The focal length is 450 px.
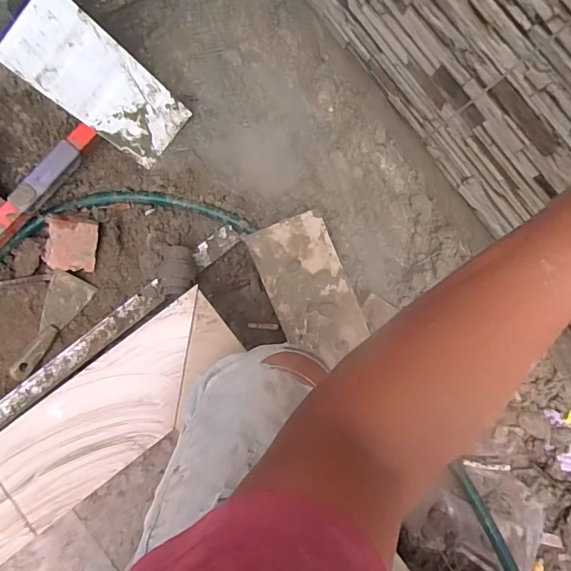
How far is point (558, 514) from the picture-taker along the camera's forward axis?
76.2cm

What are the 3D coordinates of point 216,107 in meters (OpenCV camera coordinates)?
(-0.110, -0.281, 0.688)

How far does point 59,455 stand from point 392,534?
1.396 ft

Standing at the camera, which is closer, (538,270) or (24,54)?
(538,270)

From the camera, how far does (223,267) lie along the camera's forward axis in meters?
0.706

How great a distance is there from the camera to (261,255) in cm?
67.6

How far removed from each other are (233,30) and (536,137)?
47.1cm

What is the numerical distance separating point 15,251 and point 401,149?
1.958 ft

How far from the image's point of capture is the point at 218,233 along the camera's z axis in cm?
69.3

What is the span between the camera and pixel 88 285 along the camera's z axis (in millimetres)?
668

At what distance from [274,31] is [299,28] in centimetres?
3.8

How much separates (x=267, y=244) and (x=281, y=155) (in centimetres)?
14.6

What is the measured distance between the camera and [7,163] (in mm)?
625

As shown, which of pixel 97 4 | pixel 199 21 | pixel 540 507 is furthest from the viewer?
pixel 540 507

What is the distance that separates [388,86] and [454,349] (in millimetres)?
442

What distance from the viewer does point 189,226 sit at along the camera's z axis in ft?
2.269

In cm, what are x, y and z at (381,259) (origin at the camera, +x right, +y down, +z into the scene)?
(14.7, -4.4, 72.6)

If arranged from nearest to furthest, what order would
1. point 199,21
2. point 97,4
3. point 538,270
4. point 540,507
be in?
point 538,270
point 97,4
point 199,21
point 540,507

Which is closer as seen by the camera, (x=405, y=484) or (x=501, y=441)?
(x=405, y=484)

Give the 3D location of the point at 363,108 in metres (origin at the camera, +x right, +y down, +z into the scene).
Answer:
(0.116, -0.270, 0.682)

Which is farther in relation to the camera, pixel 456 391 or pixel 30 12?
pixel 30 12

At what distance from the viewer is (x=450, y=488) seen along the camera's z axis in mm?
744

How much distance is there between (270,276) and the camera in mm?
678
